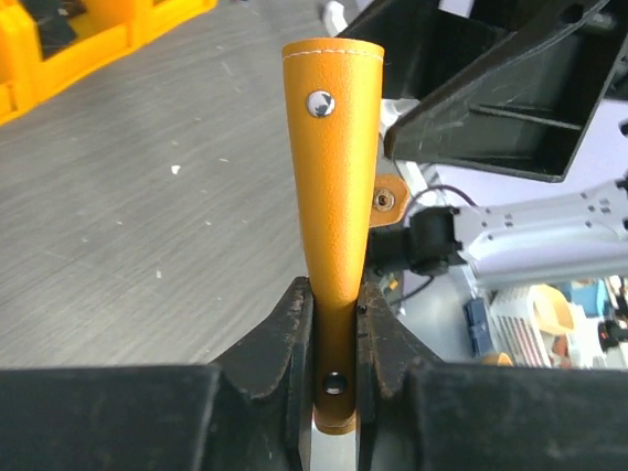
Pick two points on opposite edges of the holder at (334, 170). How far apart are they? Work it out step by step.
Real size ≈ 10.0 cm
Edges: (332, 39), (332, 425)
Size in pixels = 425 - 39 = 386 px
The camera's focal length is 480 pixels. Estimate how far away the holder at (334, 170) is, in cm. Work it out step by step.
Depth = focal length * real size / size in pixels = 480 * 10.0 / 386 = 12.4 cm
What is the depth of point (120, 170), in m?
0.424
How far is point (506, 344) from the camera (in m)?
1.042
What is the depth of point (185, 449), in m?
0.034
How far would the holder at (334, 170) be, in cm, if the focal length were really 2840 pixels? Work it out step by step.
Depth = focal length * real size / size in pixels = 2840 * 10.0 / 386 = 73.6 cm
